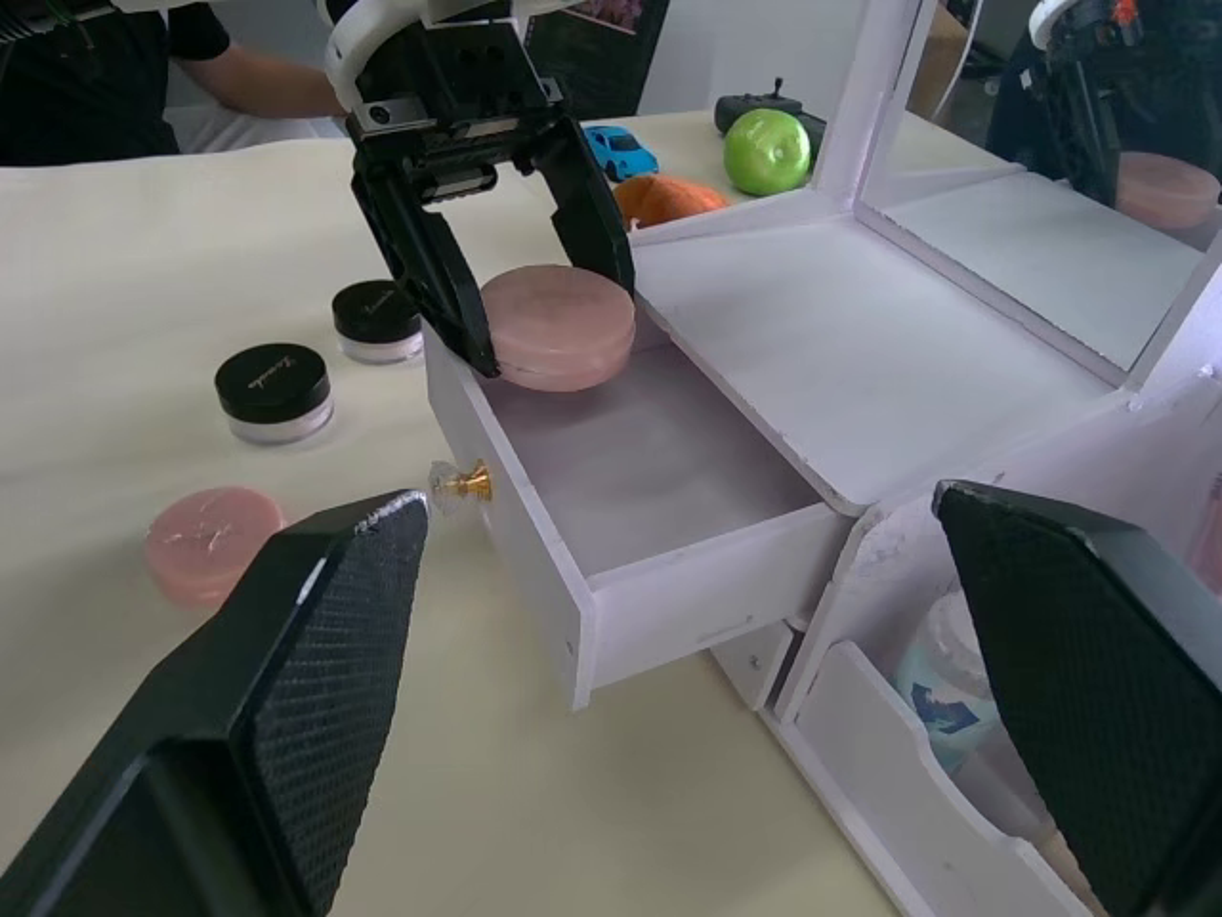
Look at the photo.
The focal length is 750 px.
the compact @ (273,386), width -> 5.0 centimetres
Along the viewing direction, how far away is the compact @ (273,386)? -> 36.6 centimetres
